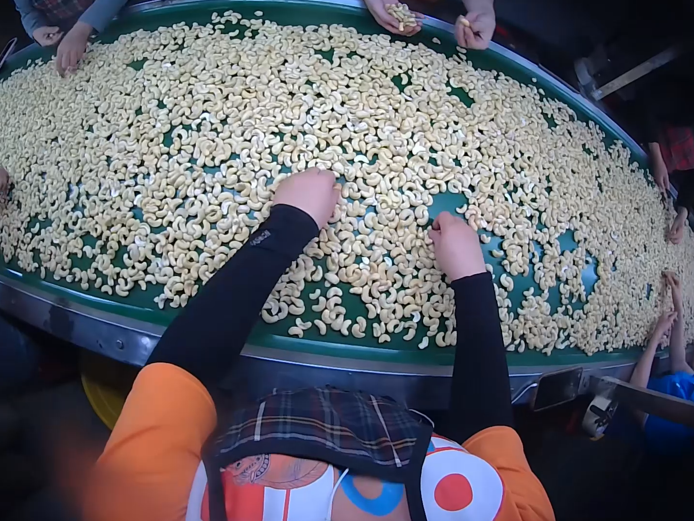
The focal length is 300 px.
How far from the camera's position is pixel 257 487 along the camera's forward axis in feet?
0.490

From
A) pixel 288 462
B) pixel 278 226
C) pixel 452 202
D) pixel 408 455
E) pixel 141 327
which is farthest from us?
pixel 452 202

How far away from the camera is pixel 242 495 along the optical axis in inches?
5.56

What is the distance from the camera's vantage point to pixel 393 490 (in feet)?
0.610

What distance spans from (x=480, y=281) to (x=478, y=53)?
0.539m

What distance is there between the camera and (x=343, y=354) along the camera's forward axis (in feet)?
1.406

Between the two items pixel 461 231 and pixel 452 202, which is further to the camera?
pixel 452 202

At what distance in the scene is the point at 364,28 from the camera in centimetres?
47.3

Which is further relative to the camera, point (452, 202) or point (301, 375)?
point (452, 202)

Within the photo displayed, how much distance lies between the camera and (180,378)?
0.233 metres

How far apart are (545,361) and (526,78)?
0.649 metres

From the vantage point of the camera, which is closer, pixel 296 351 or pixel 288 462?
pixel 288 462

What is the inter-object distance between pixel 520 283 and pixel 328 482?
489 millimetres

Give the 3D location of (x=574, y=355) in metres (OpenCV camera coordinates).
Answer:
(0.528, 0.208, 0.513)

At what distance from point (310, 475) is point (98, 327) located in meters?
0.422

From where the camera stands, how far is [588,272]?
53.7 cm

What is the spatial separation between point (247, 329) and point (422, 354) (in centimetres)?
27.3

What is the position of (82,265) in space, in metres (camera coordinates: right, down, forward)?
(-0.461, 0.004, 0.374)

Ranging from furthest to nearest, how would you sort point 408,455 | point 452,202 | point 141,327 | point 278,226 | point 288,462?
1. point 452,202
2. point 141,327
3. point 278,226
4. point 408,455
5. point 288,462

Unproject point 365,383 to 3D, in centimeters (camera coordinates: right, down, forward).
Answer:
(2.9, 17.8, 41.3)

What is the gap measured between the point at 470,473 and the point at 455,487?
0.018 metres

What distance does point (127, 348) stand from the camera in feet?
1.183

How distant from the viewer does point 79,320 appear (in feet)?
1.141
